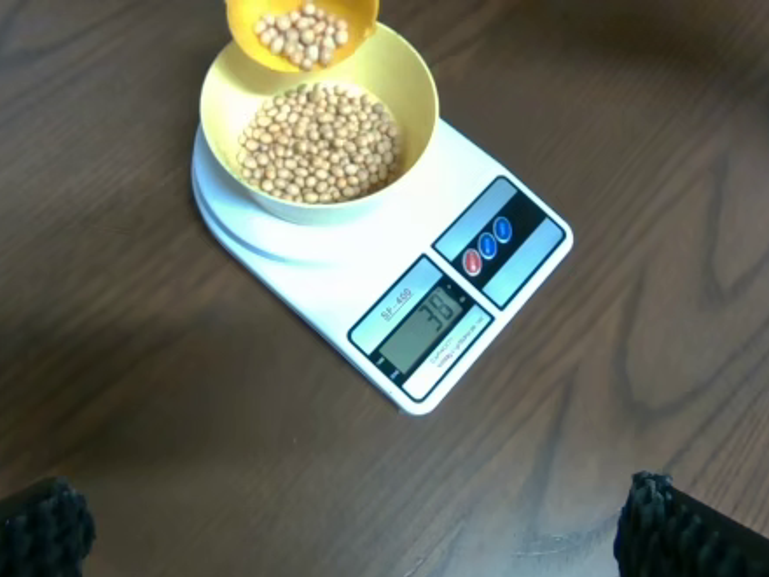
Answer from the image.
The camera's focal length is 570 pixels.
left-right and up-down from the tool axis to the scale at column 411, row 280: right: 30 millimetres, down: 51 millimetres
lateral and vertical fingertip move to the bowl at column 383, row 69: right: 14 millimetres, up: 57 millimetres
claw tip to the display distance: 229 millimetres
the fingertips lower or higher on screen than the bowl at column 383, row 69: lower
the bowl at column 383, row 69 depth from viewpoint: 314 millimetres
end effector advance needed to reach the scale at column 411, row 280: 225 millimetres
